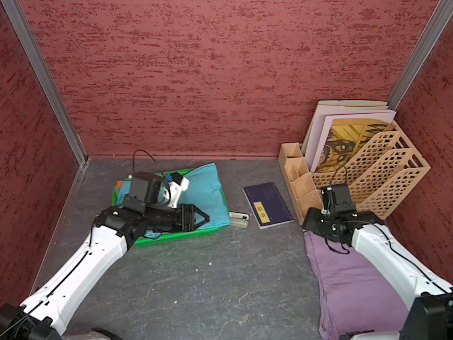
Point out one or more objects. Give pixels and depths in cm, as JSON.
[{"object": "yellow patterned magazine", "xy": [345, 138], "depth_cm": 99.6}, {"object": "pale pink folder", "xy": [327, 112], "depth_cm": 100.0}]
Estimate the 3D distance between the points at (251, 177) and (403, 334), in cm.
77.0
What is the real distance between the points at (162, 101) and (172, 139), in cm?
18.2
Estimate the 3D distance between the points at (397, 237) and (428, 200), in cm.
17.7
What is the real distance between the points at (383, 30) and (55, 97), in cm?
107.7
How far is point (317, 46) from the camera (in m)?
0.896
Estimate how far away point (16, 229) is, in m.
0.843
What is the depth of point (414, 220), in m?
0.942
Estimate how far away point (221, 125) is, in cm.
113.4
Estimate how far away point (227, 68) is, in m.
0.947
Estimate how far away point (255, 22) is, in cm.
83.8
